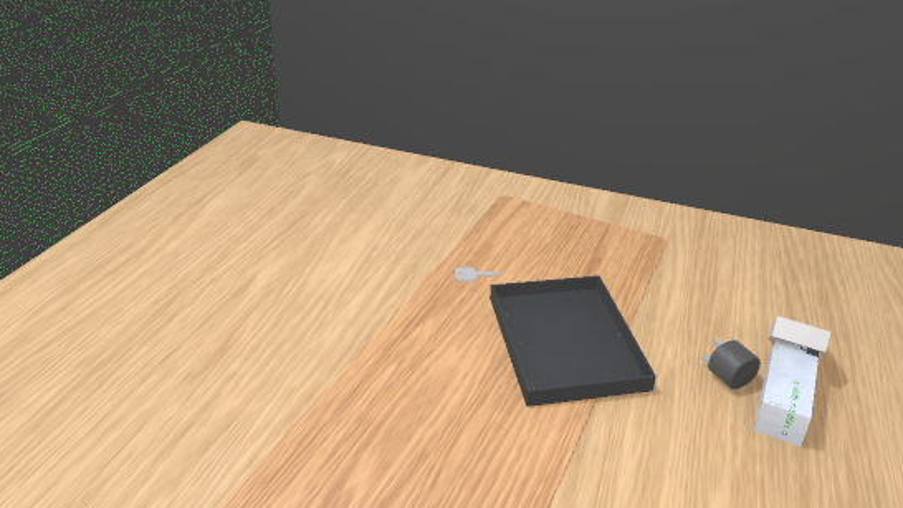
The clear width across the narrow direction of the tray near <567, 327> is 13.3 centimeters.
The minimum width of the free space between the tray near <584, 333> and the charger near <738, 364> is 6.8 centimeters.
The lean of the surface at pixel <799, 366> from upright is 90°.
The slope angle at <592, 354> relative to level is 0°.
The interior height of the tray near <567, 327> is 1.8 centimeters.
